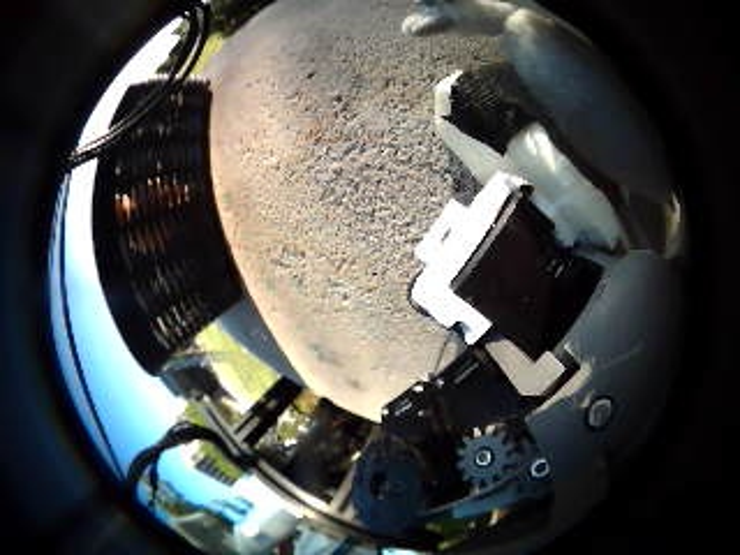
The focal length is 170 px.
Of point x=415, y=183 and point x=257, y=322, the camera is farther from point x=257, y=322.
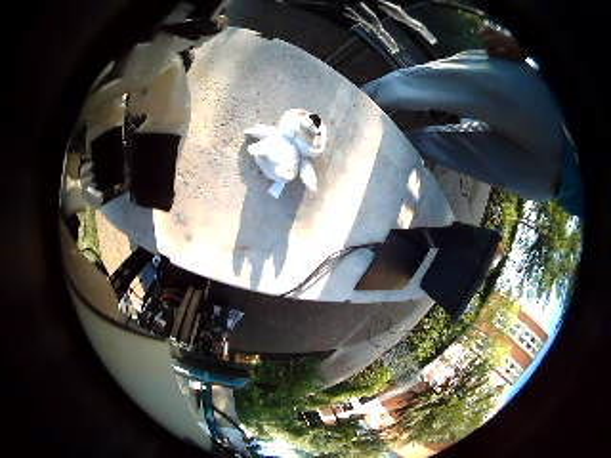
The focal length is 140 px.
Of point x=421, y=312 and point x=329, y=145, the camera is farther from point x=421, y=312.
